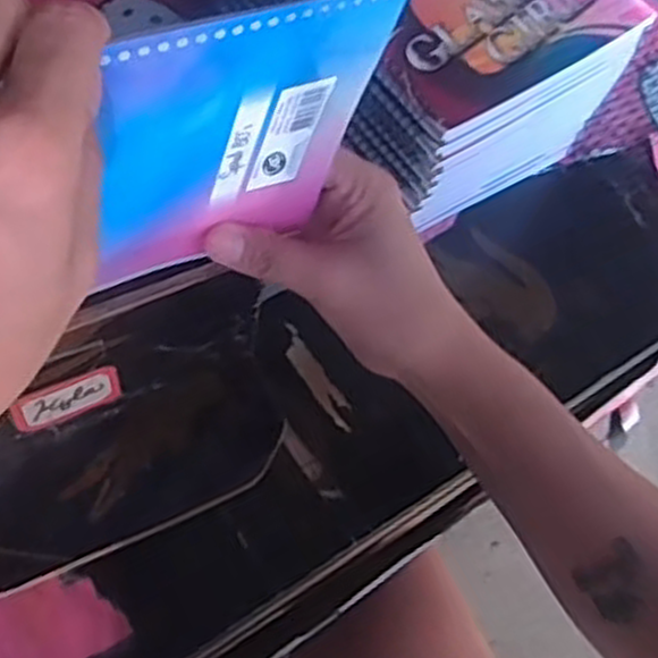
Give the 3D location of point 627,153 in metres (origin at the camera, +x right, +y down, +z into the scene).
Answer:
(0.192, -0.115, 0.605)

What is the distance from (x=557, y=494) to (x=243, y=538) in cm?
16.1

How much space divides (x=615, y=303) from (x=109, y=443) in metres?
0.313

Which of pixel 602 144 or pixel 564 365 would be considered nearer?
pixel 564 365

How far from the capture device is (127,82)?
25.9 cm

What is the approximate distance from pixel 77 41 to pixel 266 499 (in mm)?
314

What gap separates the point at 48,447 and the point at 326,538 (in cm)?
15.7

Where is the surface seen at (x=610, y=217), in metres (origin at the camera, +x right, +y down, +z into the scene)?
(0.177, -0.072, 0.593)

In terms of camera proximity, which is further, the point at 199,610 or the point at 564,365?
the point at 564,365

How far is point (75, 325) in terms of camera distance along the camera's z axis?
15.07 inches

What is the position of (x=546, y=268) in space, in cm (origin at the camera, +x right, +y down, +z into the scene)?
(13.1, -3.8, 56.8)

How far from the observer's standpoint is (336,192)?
1.289ft

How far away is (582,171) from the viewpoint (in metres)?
0.605

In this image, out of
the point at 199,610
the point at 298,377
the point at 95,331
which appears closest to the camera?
the point at 95,331

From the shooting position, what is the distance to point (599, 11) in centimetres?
49.2

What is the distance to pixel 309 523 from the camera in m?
0.481

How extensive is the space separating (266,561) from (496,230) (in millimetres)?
251

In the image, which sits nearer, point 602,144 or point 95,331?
point 95,331

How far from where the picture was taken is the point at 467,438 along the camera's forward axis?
0.427 m

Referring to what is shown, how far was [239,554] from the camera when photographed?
0.469 m

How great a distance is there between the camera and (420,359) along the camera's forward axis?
0.399 meters

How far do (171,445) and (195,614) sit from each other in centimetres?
8.8

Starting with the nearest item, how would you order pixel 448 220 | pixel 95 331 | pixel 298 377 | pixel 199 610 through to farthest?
1. pixel 95 331
2. pixel 199 610
3. pixel 298 377
4. pixel 448 220
